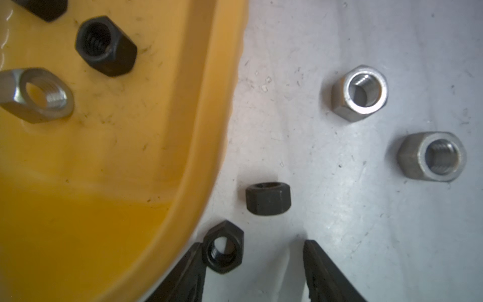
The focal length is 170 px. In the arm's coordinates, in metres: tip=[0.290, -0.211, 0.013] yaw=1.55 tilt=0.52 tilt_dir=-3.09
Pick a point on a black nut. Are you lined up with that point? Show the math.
Black nut: pixel (109, 61)
Where the gripper would land: (247, 246)
Error right in the picture: about -0.067 m
Error up in the picture: about 0.091 m
Picture right, in the arm's axes = (cos(yaw), sin(yaw)) = (cos(1.55), sin(1.55)) = (0.021, 1.000)
Picture up, in the arm's axes = (-sin(yaw), cos(yaw)) = (-1.000, 0.021)
Move = error right * picture right + error up * picture up = -0.067 * (0.021, 1.000) + 0.091 * (-1.000, 0.021) = (-0.092, -0.065) m
New position = tip + move = (0.290, -0.211) + (-0.092, -0.065) = (0.198, -0.276) m
Length of the move = sqrt((-0.092)^2 + (-0.065)^2) = 0.113 m
Lined up (within 0.02 m)? 0.113 >= 0.02, so no
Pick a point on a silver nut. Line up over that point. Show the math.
Silver nut: pixel (359, 91)
Where the gripper would land: (247, 246)
Error right in the picture: about 0.061 m
Error up in the picture: about 0.080 m
Picture right, in the arm's axes = (cos(yaw), sin(yaw)) = (cos(1.55), sin(1.55)) = (0.021, 1.000)
Picture up, in the arm's axes = (-sin(yaw), cos(yaw)) = (-1.000, 0.021)
Move = error right * picture right + error up * picture up = 0.061 * (0.021, 1.000) + 0.080 * (-1.000, 0.021) = (-0.079, 0.063) m
New position = tip + move = (0.290, -0.211) + (-0.079, 0.063) = (0.211, -0.148) m
Length of the move = sqrt((-0.079)^2 + 0.063^2) = 0.101 m
Lined up to begin with (within 0.02 m)? 0.101 >= 0.02, so no
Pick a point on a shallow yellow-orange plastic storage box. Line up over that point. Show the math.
Shallow yellow-orange plastic storage box: pixel (108, 175)
Where the gripper would land: (247, 246)
Error right in the picture: about -0.078 m
Error up in the picture: about 0.037 m
Picture right, in the arm's axes = (cos(yaw), sin(yaw)) = (cos(1.55), sin(1.55)) = (0.021, 1.000)
Picture up, in the arm's axes = (-sin(yaw), cos(yaw)) = (-1.000, 0.021)
Move = error right * picture right + error up * picture up = -0.078 * (0.021, 1.000) + 0.037 * (-1.000, 0.021) = (-0.039, -0.077) m
New position = tip + move = (0.290, -0.211) + (-0.039, -0.077) = (0.251, -0.288) m
Length of the move = sqrt((-0.039)^2 + (-0.077)^2) = 0.086 m
Lined up to begin with (within 0.02 m)? 0.086 >= 0.02, so no
